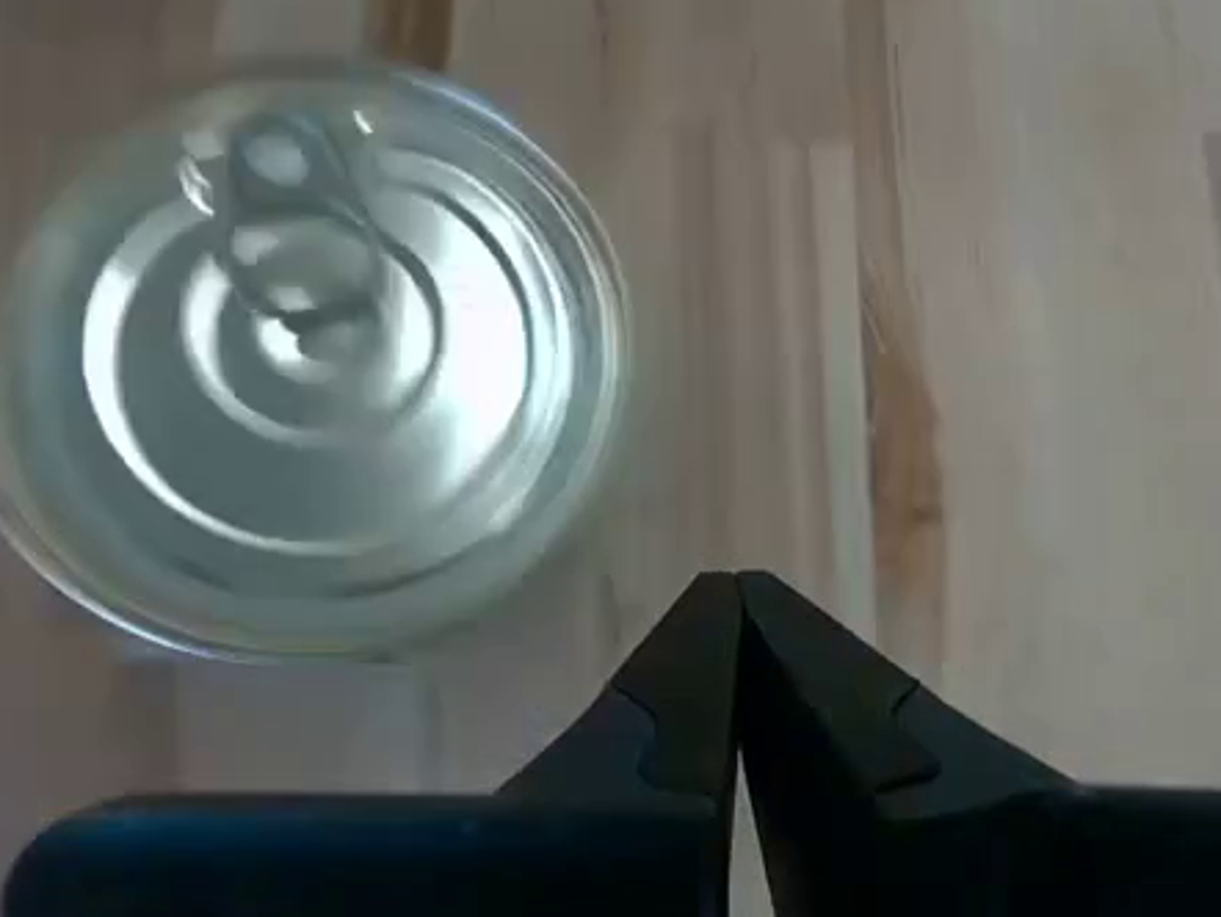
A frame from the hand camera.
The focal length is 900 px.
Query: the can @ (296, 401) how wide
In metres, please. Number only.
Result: 0.117
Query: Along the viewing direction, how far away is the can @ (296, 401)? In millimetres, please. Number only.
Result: 160
